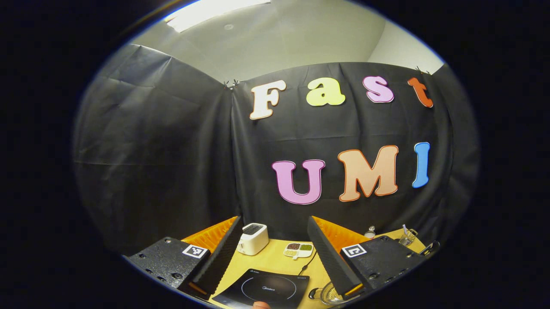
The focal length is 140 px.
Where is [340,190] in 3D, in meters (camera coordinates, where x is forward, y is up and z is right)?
(0.618, -0.195, 0.330)

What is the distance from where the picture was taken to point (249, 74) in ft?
3.357

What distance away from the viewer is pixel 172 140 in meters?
0.489

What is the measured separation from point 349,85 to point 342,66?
0.176m

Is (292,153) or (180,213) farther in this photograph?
(292,153)

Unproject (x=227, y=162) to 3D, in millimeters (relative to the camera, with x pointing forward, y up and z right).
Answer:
(840, -48, -300)

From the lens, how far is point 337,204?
0.626m

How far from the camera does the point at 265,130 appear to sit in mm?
782

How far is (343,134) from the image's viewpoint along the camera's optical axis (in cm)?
59.3

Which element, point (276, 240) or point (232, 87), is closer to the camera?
point (276, 240)

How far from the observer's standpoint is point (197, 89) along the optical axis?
0.622 metres

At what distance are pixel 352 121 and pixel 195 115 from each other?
0.804m

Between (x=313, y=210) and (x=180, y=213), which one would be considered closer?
(x=180, y=213)

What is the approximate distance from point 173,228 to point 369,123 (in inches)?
41.87

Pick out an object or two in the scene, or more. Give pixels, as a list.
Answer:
- cooktop [263, 289]
- pot [328, 295]

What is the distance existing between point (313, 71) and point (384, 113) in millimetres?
495

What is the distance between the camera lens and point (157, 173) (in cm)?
40.6

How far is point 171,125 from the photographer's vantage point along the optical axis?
0.484m
